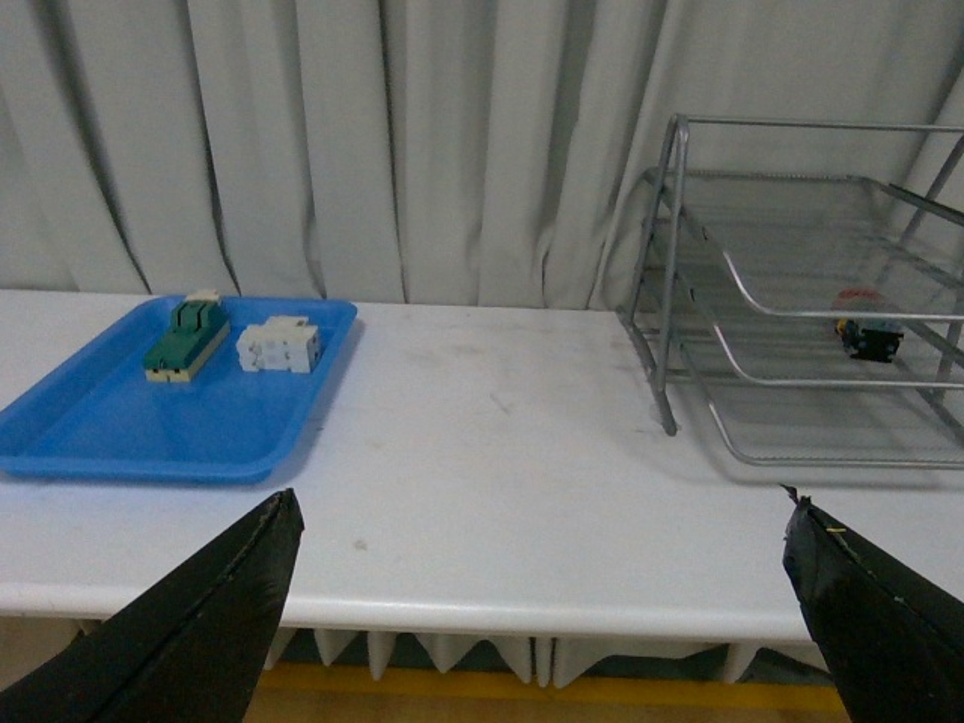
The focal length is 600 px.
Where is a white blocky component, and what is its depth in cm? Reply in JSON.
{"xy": [280, 345], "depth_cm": 62.8}
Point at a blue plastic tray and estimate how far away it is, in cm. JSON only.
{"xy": [106, 437], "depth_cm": 53.8}
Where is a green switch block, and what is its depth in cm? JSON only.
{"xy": [187, 338], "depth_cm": 63.8}
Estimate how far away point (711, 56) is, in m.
0.606
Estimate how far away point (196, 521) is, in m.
0.451
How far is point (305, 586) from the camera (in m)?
0.400
